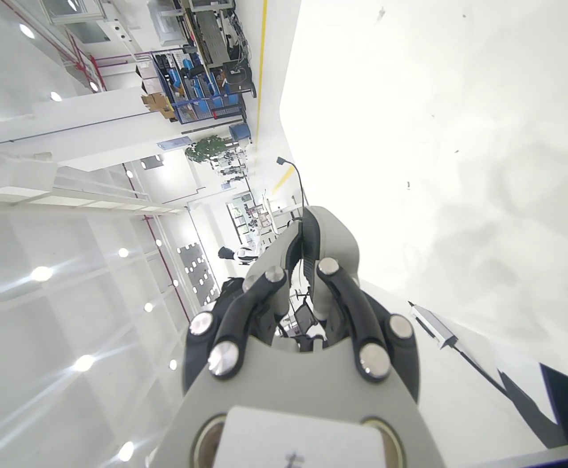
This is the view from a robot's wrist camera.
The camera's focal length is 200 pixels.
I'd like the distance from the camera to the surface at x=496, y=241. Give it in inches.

Estimated at 7.8 inches.

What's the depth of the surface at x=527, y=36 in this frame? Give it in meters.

Estimated at 0.135 meters.

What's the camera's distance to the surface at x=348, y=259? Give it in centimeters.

Roughly 10.1 centimeters.

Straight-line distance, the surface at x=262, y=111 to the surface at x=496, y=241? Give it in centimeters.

It comes to 398.0 centimeters.

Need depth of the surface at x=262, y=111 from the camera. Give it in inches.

139.8 inches or so.

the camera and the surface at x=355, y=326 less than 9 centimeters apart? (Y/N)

Y

